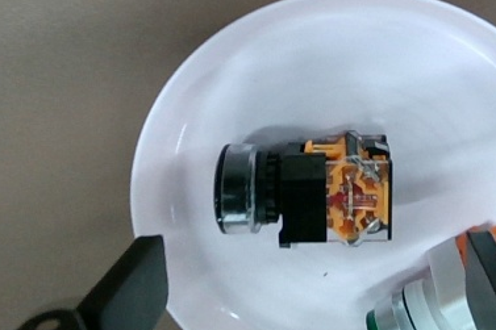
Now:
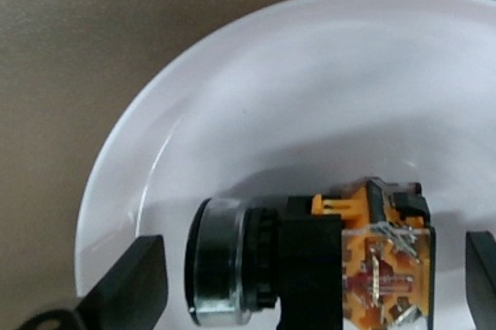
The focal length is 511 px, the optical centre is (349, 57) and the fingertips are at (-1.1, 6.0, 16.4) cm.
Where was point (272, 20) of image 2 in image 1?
[277, 12]
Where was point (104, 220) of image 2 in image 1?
[151, 161]
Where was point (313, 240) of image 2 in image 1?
[305, 169]
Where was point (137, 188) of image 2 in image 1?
[173, 140]
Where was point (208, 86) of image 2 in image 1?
[229, 61]
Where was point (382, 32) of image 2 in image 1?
[357, 22]
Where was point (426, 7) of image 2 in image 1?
[390, 4]
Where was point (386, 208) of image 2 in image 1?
[359, 150]
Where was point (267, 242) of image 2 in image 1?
[273, 172]
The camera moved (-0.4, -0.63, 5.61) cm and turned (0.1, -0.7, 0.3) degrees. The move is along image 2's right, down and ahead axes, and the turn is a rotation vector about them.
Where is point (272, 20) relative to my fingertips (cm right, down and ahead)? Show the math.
In image 1: (277, 12)
Lens distortion: small
Corrected for the turn = (277, 12) rotated by (-0.1, 0.7, -0.3) degrees = (283, 13)
Shift in x = 283 - 272 = 11 px
Pixels from centre = 283 - 349 = -66 px
Depth = (focal length × move right - pixels from centre × move ahead) / shift = (511 × (-0.4) - (-66) × 5.61) / 11 = (-204.4 - (-370.26)) / 11 = 165.86 / 11 = 15.1 cm
Right of the camera = (x - centre x) × depth / focal length = (272 - 349) × 15.1 / 511 = -2.3 cm
Down from the camera = (y - centre y) × depth / focal length = (20 - 57) × 15.1 / 511 = -1.1 cm
Offset = (right, down, depth) - fingertips = (-2.3, -1.1, 15.1) - (-1.1, 6.0, 16.4) = (-1.2, -7.1, -1.3) cm
If I closed now, would that point be between the fingertips? no
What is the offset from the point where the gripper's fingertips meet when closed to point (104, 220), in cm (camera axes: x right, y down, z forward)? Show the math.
In image 1: (151, 161)
Lens distortion: small
Corrected for the turn = (151, 161) rotated by (-0.1, 0.7, -0.3) degrees = (159, 162)
Shift in y = 162 - 220 = -58 px
Pixels from centre = 162 - 57 = 105 px
Depth = (focal length × move down - pixels from centre × move ahead) / shift = (511 × (-0.63) - 105 × 5.61) / (-58) = (-321.93 - 589.05) / (-58) = -910.98 / (-58) = 15.7 cm
Right of the camera = (x - centre x) × depth / focal length = (104 - 349) × 15.7 / 511 = -7.5 cm
Down from the camera = (y - centre y) × depth / focal length = (220 - 57) × 15.7 / 511 = 5.0 cm
Offset = (right, down, depth) - fingertips = (-7.5, 5.0, 15.7) - (-1.1, 6.0, 16.4) = (-6.4, -1.0, -0.7) cm
If I closed now, would that point be between the fingertips? no
